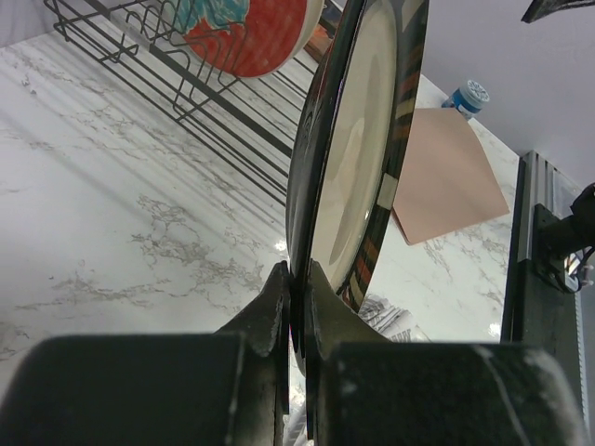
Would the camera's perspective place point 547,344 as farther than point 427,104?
No

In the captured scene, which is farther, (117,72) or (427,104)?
(427,104)

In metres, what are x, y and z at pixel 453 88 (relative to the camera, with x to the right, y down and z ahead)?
(0.364, -0.329, 0.877)

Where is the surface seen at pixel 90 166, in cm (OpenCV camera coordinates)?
(-21.6, -5.9, 36.8)

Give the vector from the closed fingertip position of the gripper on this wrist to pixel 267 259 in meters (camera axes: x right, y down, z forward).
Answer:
(-0.038, 0.021, 0.258)

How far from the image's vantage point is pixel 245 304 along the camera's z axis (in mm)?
371

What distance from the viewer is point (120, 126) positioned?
405 mm

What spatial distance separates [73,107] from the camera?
391 millimetres

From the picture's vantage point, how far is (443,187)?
625 mm

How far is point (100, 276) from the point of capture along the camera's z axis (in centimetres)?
32.3

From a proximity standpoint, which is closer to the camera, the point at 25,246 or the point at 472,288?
the point at 25,246

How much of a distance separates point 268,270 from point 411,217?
0.26 metres

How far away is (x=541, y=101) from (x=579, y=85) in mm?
71

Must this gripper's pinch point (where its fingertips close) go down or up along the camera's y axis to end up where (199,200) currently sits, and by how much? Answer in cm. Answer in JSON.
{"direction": "up", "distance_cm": 4.5}

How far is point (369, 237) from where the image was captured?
272 millimetres

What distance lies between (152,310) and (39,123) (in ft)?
0.74

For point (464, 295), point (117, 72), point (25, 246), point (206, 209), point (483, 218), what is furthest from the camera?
point (483, 218)

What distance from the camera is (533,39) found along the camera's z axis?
75.0cm

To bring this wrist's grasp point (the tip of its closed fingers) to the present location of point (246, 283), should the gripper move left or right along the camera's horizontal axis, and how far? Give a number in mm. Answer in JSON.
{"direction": "left", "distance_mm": 57}

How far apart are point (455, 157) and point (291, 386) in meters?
0.68

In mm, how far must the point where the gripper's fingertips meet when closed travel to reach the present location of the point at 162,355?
117

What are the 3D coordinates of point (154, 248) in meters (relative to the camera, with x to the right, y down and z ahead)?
(-0.146, 0.024, 0.357)

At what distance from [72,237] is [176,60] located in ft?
0.96

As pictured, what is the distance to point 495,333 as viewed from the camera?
1.691 feet

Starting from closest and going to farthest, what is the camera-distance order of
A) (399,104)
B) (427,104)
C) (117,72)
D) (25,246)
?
(399,104)
(25,246)
(117,72)
(427,104)

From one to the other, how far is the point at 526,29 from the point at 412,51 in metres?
0.70

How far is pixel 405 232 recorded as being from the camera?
52.7 centimetres
